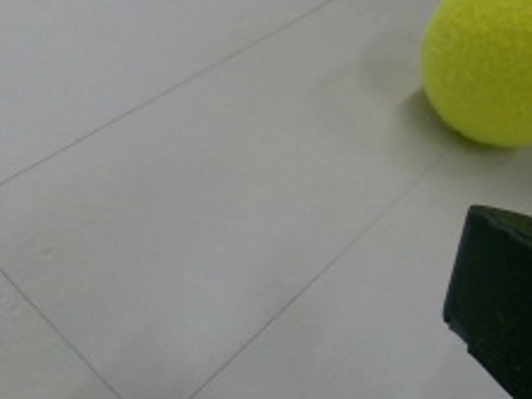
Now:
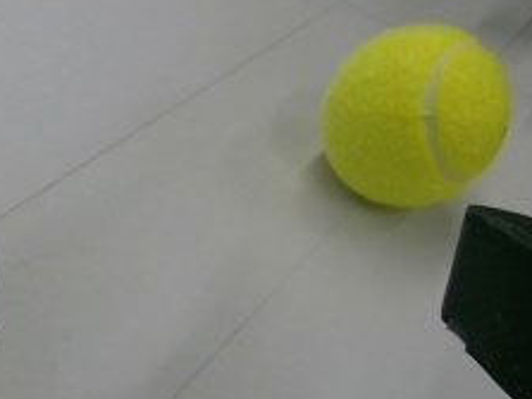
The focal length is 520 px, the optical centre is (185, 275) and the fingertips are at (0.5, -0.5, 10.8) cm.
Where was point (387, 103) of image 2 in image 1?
[512, 19]
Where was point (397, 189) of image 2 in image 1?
[510, 121]
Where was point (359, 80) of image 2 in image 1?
out of view
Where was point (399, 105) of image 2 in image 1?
[526, 20]
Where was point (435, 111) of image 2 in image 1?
out of view
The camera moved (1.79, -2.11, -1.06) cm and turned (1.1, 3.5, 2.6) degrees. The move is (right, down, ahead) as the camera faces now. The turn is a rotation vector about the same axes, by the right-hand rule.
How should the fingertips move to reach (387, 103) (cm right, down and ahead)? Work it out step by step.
Match in image 1: (512, 19)
Lens distortion: small
With the camera's turn undone = (512, 19) rotated by (-1.1, -3.5, -2.6) degrees = (456, 27)
Shift in y = 27 - 103 = -76 px
Pixels from centre = 27 - 275 = -248 px
Depth = (focal length * move down - pixels from centre * move ahead) / shift = (520 * (-2.11) - (-248) * (-1.06)) / (-76) = (-1097.2 - 262.88) / (-76) = -1360.08 / (-76) = 17.9 cm
Right of the camera = (x - centre x) * depth / focal length = (387 - 185) * 17.9 / 520 = 7.0 cm
Down from the camera = (y - centre y) * depth / focal length = (103 - 275) * 17.9 / 520 = -5.9 cm
From the fingertips = (right, down, depth) - fingertips = (7.0, -5.9, 17.9) - (0.5, -0.5, 10.8) = (6.5, -5.4, 7.1) cm
Would closing now pinch that exact spot? no
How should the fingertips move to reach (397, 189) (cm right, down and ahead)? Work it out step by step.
Match in image 1: (510, 121)
Lens distortion: small
With the camera's turn undone = (510, 121) rotated by (-1.1, -3.5, -2.6) degrees = (459, 124)
Shift in y = 124 - 189 = -65 px
Pixels from centre = 124 - 275 = -151 px
Depth = (focal length * move down - pixels from centre * move ahead) / shift = (520 * (-2.11) - (-151) * (-1.06)) / (-65) = (-1097.2 - 160.06) / (-65) = -1257.26 / (-65) = 19.3 cm
Right of the camera = (x - centre x) * depth / focal length = (397 - 185) * 19.3 / 520 = 7.9 cm
Down from the camera = (y - centre y) * depth / focal length = (189 - 275) * 19.3 / 520 = -3.2 cm
From the fingertips = (right, down, depth) - fingertips = (7.9, -3.2, 19.3) - (0.5, -0.5, 10.8) = (7.4, -2.7, 8.5) cm
Would closing now pinch that exact spot? no
